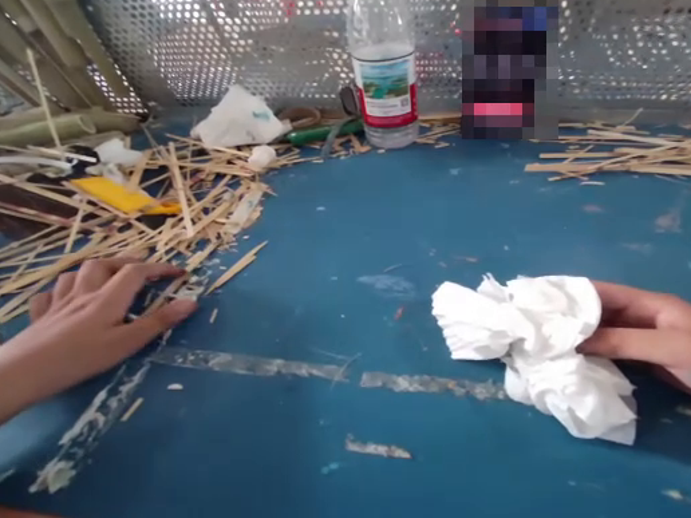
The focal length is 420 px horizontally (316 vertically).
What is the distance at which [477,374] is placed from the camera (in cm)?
26.5

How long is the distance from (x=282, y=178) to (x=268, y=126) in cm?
12.2

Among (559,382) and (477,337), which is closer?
(559,382)

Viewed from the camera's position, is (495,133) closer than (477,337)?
No

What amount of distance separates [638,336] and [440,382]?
12.0 centimetres

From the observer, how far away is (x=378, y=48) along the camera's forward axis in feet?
1.454

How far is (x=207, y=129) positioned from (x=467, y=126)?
31.7 cm

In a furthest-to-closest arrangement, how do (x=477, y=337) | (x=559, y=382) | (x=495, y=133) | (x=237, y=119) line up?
(x=237, y=119), (x=495, y=133), (x=477, y=337), (x=559, y=382)

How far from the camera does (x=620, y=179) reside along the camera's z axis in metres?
0.402

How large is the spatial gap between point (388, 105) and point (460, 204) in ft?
0.536

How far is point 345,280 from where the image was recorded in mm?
346

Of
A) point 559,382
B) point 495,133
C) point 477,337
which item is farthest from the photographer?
point 495,133

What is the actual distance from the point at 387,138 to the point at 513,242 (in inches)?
9.50

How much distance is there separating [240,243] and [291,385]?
0.186m

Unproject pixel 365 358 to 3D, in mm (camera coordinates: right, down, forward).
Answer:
(14, 91, 288)

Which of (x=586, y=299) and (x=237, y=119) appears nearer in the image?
(x=586, y=299)

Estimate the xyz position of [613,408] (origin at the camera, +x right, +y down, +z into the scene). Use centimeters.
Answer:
(14.1, 10.5, 20.8)

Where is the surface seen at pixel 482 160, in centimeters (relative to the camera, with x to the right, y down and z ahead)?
(15.1, -14.2, 45.7)

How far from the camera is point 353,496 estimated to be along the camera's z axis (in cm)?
22.2

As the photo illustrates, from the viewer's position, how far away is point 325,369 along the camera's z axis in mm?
285

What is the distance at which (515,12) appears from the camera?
0.466 m

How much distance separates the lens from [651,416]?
0.228 m

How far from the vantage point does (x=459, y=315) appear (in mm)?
268
